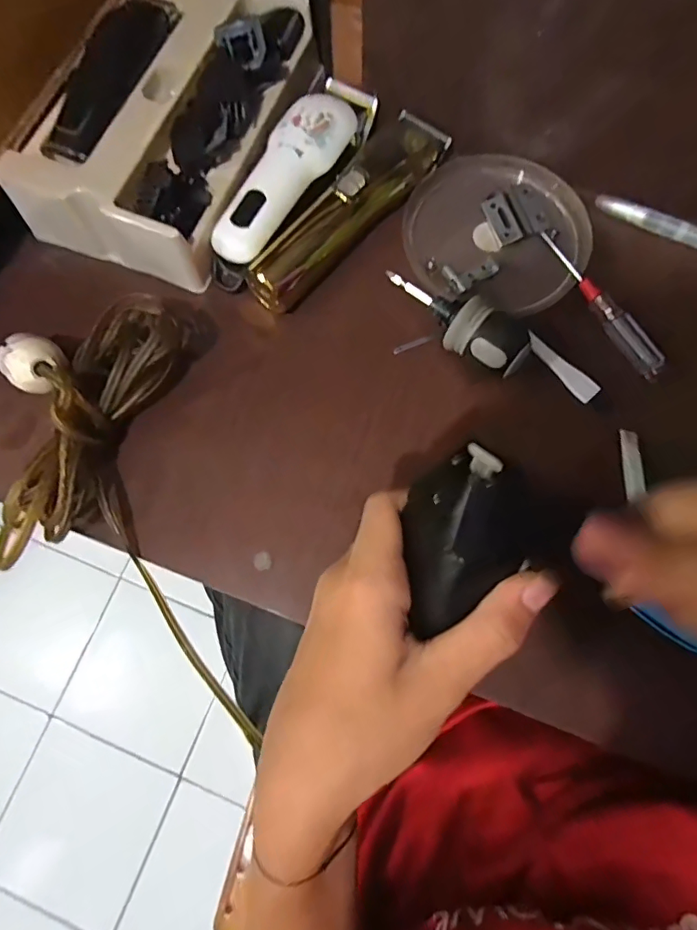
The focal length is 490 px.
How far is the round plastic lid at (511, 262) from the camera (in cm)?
35.9
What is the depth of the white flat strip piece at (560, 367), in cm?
33.5
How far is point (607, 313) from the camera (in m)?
0.334
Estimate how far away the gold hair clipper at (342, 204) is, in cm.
34.8
